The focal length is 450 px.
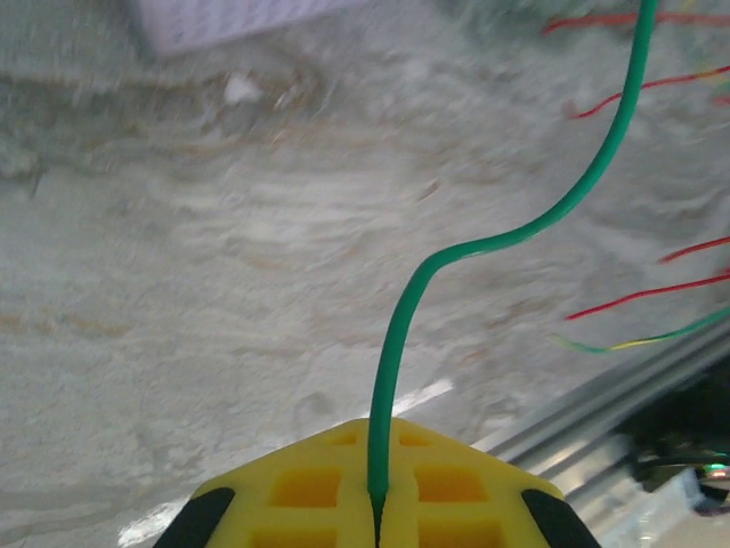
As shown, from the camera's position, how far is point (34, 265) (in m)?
0.242

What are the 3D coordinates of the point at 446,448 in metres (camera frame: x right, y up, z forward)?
(0.013, -0.029, 0.076)

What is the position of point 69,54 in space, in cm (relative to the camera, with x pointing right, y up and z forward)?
(-17.1, 12.5, 25.1)

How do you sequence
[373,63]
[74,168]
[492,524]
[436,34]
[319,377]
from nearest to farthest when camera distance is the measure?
[492,524]
[74,168]
[319,377]
[373,63]
[436,34]

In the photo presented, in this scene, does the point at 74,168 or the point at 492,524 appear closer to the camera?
the point at 492,524

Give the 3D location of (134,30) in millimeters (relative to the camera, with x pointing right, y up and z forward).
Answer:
(-141, 146, 265)

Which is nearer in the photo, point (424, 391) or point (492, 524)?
point (492, 524)

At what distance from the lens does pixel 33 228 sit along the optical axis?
0.243 meters

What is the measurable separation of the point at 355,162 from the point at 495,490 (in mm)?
276

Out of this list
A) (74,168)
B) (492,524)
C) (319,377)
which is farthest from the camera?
(319,377)

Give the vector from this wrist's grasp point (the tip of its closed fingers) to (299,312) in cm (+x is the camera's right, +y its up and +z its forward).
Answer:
(-4.8, 1.0, 20.3)

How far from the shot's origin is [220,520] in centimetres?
5.7

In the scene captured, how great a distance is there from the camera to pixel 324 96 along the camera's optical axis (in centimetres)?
30.8

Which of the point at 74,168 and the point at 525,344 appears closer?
the point at 74,168

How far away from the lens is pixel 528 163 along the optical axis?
0.373 metres

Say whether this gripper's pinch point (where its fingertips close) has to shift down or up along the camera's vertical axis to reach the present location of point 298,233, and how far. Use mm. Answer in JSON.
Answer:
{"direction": "up", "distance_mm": 62}

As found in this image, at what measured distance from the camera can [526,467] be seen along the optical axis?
1.188 ft

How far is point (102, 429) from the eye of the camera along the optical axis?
0.825ft

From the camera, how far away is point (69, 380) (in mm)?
246

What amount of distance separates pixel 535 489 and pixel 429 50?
1.129ft

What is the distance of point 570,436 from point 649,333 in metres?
0.131

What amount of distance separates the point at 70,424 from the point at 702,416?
501 millimetres

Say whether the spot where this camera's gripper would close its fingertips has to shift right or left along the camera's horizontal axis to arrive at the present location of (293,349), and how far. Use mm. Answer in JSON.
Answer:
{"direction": "left", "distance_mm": 52}

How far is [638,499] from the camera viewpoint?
0.408 meters

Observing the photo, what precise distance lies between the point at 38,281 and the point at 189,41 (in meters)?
0.167

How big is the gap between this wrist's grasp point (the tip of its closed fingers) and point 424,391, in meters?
0.245

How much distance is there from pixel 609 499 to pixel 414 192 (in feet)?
1.061
